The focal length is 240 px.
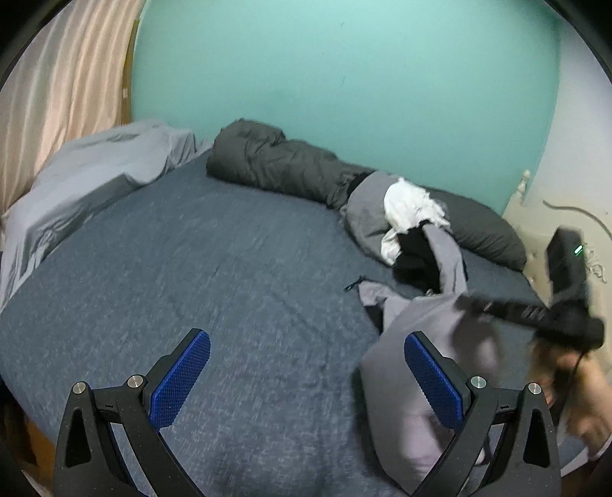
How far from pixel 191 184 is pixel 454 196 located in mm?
1344

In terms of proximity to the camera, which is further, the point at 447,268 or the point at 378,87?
the point at 378,87

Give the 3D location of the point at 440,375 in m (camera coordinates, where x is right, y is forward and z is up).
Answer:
(0.051, 0.072, -0.044)

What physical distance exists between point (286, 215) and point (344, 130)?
65.4cm

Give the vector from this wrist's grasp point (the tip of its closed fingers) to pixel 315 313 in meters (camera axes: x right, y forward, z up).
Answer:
(0.020, 0.379, -0.081)

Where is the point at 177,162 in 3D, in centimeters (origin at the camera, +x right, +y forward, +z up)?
(-63.7, 96.3, 49.0)

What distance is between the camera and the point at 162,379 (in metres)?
0.066

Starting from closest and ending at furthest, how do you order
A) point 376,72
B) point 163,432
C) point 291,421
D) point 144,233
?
point 163,432, point 291,421, point 144,233, point 376,72

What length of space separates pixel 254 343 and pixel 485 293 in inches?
35.61

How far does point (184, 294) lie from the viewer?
44.7 cm

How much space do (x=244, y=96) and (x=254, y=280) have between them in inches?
42.65

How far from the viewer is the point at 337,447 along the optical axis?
29.4 cm

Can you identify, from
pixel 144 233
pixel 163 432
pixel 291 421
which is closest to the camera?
pixel 163 432

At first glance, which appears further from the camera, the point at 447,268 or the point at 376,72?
the point at 376,72

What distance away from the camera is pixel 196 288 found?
0.469 m

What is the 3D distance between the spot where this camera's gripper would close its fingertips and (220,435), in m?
0.293

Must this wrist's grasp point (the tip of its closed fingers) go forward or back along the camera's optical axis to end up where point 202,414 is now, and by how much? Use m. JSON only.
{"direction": "forward", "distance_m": 0.150}

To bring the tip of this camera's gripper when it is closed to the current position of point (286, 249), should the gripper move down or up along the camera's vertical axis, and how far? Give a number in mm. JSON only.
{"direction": "up", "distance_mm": 68}

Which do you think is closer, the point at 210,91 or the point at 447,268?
the point at 447,268

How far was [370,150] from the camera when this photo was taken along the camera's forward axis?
44.66 inches

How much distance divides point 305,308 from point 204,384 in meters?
0.272

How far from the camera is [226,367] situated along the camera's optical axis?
360 millimetres

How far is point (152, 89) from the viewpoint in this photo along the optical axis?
95.9 cm

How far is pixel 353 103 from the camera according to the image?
99.9 centimetres

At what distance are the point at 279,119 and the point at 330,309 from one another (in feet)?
3.451

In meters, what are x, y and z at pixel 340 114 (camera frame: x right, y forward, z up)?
(0.180, 1.042, 0.766)

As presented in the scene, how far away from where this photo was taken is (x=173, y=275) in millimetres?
474
